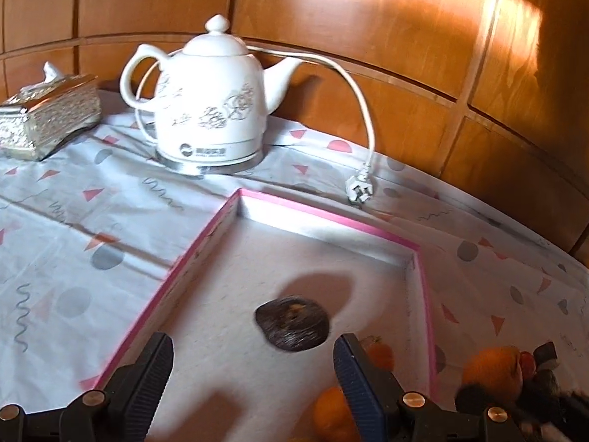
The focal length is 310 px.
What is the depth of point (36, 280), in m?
0.218
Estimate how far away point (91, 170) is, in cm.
35.4
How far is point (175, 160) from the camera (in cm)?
36.7
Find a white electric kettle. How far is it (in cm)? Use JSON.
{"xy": [211, 103], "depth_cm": 31.4}
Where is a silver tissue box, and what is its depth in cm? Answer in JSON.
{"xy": [33, 122], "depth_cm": 33.4}
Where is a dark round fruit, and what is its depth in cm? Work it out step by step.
Position in the image: (295, 323)
Edges: (262, 332), (327, 314)
Size in pixels = √((327 - 262)² + (332 - 314)²) = 67 px
True size ≈ 4.4 cm
Depth = focal length · true size / size in pixels = 310 · 4.4 / 67 = 20.4 cm
